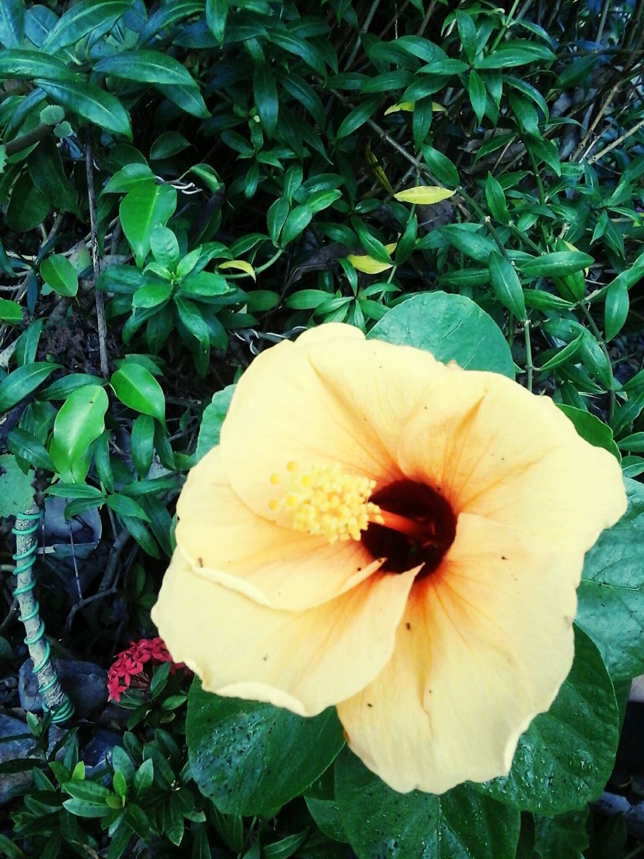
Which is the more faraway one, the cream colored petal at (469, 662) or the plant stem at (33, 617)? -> The plant stem.
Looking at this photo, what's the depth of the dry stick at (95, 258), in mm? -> 412 millimeters.
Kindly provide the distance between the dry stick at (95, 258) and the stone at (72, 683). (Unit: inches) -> 10.2 inches.
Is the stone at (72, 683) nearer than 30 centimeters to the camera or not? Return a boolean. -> False
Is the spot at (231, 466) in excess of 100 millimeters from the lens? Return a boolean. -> True
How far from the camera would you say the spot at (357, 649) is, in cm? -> 25.1 centimeters.
